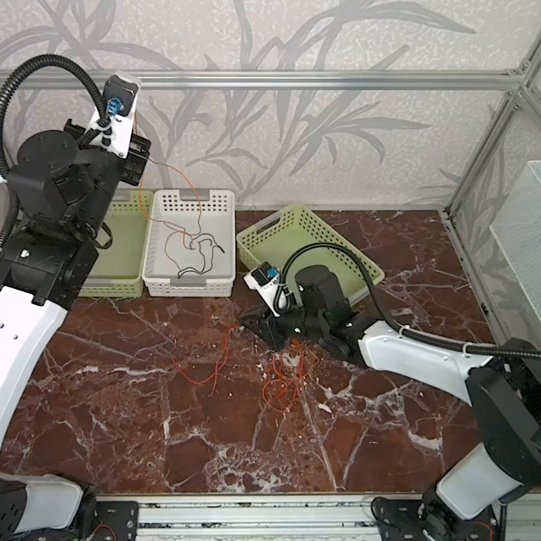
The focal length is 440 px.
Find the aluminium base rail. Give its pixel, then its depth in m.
(538, 526), 0.765 m
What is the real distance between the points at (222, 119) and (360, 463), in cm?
79.7
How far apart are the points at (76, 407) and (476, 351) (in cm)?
72.6
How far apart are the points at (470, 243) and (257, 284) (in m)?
0.759
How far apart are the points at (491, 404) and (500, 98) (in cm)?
84.1
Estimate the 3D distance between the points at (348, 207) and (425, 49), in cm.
44.4
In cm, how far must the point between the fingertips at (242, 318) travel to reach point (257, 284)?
11.5
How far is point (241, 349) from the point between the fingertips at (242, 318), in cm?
12.5
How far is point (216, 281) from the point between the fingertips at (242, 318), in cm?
14.7
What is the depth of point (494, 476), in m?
0.538
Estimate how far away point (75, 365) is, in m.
0.942
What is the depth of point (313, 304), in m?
0.716
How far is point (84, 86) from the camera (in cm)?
43.4
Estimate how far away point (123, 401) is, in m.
0.894
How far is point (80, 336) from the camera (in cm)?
99.1
